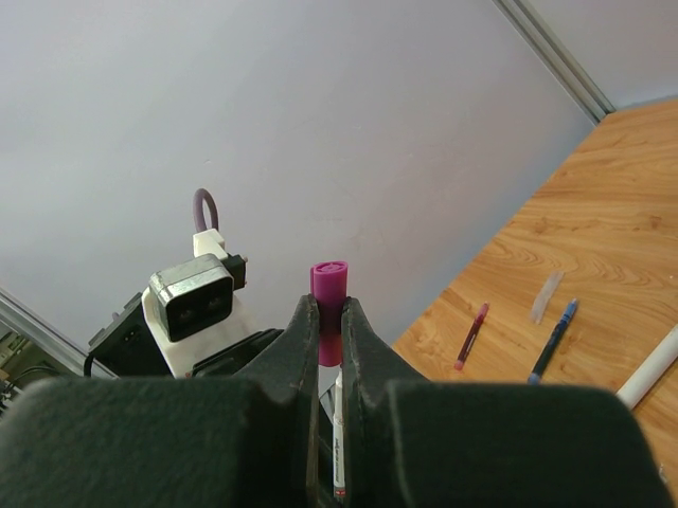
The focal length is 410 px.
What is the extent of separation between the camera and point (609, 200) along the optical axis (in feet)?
1.891

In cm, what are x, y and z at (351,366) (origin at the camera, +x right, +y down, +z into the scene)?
(0.3, 2.4, 8.6)

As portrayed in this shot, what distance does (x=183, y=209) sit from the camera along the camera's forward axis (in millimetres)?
733

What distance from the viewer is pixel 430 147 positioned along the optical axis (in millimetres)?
782

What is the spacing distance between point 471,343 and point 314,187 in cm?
38.6

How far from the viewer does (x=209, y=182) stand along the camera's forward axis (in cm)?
73.4

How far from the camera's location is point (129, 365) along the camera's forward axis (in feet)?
0.930

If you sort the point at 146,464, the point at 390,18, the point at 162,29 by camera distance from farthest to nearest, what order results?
the point at 390,18 → the point at 162,29 → the point at 146,464

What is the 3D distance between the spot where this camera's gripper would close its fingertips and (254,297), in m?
0.652

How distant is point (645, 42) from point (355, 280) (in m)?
0.605

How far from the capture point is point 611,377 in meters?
0.384

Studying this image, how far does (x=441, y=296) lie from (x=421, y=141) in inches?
11.58

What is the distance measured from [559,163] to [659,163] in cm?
27.7

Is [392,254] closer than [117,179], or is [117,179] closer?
[117,179]

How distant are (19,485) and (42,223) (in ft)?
2.704

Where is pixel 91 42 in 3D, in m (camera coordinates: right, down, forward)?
(-0.400, -0.342, 0.667)

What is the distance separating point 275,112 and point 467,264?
1.540 ft

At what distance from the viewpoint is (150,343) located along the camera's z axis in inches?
11.27

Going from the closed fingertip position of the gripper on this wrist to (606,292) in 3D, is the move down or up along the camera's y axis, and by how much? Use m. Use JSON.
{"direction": "down", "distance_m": 0.027}

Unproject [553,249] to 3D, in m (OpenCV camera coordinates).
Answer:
(0.316, -0.003, 0.595)

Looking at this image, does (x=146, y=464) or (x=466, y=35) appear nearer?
(x=146, y=464)

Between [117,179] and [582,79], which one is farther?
[582,79]

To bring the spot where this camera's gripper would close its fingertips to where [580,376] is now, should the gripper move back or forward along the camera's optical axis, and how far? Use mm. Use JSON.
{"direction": "forward", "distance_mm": 262}

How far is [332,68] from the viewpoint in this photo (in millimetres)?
735

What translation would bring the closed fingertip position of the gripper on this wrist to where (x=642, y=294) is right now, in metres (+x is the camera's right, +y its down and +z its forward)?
(0.324, 0.025, 0.274)

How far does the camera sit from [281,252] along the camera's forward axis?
0.775 m

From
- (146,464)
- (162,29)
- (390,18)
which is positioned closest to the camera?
(146,464)
